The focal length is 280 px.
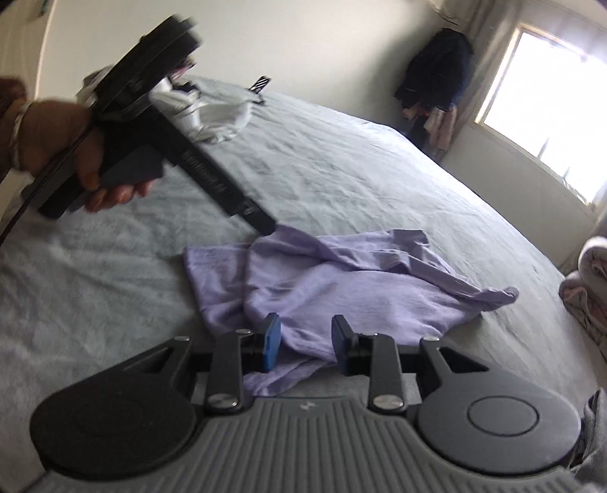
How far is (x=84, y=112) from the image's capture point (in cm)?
12.9

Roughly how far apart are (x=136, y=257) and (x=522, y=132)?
9.516ft

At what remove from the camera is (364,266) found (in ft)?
0.934

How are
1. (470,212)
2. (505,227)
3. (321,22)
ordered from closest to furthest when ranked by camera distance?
(470,212)
(505,227)
(321,22)

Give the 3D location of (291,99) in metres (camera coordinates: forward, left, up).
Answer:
(1.245, 0.071, 0.749)

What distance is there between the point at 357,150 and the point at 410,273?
0.594 meters

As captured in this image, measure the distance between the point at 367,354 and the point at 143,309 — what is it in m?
0.154

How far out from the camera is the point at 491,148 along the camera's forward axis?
2019mm

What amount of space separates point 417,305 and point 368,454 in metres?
0.248

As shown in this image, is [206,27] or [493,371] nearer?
[493,371]

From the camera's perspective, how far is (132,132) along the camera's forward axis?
149 millimetres

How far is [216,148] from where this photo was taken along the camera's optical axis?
0.423 metres

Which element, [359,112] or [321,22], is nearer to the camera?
[321,22]

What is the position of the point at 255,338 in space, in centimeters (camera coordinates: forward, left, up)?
(9.5, 1.8, -3.1)

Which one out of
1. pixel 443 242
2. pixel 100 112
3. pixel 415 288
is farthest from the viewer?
pixel 443 242

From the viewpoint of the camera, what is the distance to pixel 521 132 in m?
1.842

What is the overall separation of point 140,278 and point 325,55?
7.159 feet

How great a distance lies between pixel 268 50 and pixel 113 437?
6.758ft

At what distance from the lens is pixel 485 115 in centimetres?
205.4

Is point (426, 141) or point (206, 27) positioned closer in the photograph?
point (206, 27)

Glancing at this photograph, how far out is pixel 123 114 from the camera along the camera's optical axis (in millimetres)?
132

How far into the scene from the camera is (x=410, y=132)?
95.80 inches

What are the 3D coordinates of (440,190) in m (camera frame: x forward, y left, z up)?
(0.899, -0.477, 0.216)
